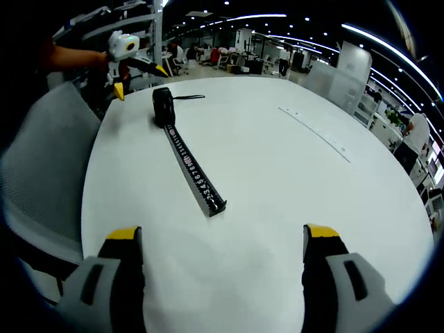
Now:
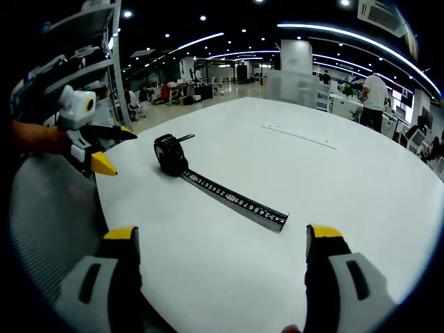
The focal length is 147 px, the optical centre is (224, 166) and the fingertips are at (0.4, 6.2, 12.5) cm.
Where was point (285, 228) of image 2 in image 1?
[219, 217]
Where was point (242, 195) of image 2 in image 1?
[197, 162]
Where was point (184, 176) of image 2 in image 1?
[166, 129]
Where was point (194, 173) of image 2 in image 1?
[174, 128]
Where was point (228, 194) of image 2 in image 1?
[187, 156]
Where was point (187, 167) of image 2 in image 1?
[174, 122]
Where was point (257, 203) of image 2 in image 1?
[205, 175]
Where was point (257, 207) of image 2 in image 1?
[203, 179]
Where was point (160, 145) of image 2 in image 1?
[156, 95]
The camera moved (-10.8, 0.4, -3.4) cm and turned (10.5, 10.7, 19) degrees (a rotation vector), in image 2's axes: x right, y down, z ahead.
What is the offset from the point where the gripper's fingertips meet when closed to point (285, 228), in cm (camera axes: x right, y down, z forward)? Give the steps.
Match in image 1: (219, 217)
Lens distortion: too large to triangulate
Estimated depth: about 20.2 cm
Right of the camera: about 9.7 cm
Down from the camera: about 9.7 cm
From the fingertips = (right, down, depth) - fingertips = (9.7, 9.7, 20.2) - (0.4, 6.2, 12.5) = (9.3, 3.5, 7.7) cm
Between the fingers? no
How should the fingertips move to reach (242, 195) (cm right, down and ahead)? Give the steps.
Match in image 1: (197, 162)
Lens distortion: small
Corrected for the turn = (197, 162) rotated by (-10.5, -10.7, -19) degrees = (172, 204)
Disparity in x = 172 - 242 = -70 px
Pixels from centre = 172 - 224 = -52 px
Depth = (focal length * move right - pixels from centre * move ahead) / disparity = (147 * (-10.8) - (-52) * (-3.4)) / (-70) = (-1587.6 - 176.8) / (-70) = -1764.4 / (-70) = 25.2 cm
Right of the camera: about 3.2 cm
Down from the camera: about 5.2 cm
From the fingertips = (right, down, depth) - fingertips = (3.2, 5.2, 25.2) - (0.4, 6.2, 12.5) = (2.8, -1.0, 12.7) cm
Between the fingers? no
